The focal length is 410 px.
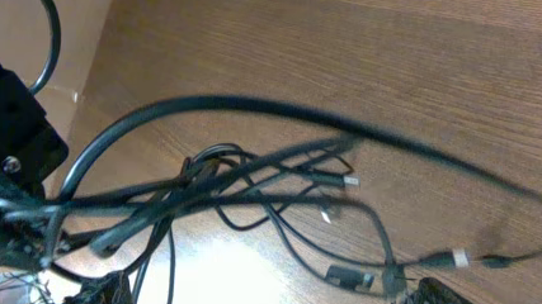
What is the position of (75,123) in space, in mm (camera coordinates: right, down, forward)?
(-408, -60, 861)

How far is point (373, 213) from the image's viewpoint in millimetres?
432

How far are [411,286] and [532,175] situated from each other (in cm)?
15.0

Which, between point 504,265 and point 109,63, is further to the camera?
point 109,63

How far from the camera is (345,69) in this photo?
1.566 ft

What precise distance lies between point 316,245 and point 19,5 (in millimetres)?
674

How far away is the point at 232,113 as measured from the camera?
1.902 feet

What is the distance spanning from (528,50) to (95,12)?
772 mm

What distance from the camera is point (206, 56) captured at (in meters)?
0.64

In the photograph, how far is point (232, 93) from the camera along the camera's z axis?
586mm

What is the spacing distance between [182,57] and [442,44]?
0.41 meters

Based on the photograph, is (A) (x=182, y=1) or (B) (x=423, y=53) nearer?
(B) (x=423, y=53)

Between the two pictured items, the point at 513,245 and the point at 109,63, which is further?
the point at 109,63

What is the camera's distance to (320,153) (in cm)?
47.9

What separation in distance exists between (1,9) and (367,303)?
2.482 ft

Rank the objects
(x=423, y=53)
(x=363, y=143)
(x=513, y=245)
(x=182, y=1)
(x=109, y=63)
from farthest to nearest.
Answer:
(x=109, y=63) → (x=182, y=1) → (x=363, y=143) → (x=423, y=53) → (x=513, y=245)

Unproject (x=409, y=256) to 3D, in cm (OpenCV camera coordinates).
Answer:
(13.6, 10.3, 40.4)

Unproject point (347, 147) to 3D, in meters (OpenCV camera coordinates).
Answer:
(0.083, -0.005, 0.450)

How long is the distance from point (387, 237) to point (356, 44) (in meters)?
0.22

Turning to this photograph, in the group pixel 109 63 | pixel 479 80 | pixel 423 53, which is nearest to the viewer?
pixel 479 80

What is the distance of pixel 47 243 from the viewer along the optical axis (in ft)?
0.43

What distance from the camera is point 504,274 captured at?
35.2 cm

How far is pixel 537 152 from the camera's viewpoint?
0.35 meters
